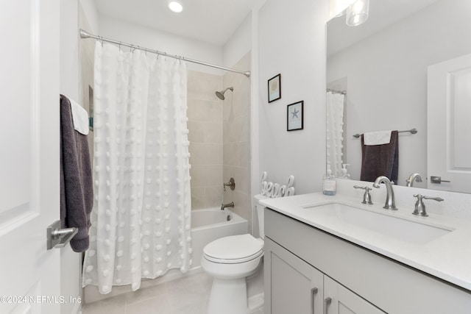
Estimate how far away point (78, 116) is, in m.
0.947
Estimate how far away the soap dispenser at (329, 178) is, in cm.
123.9
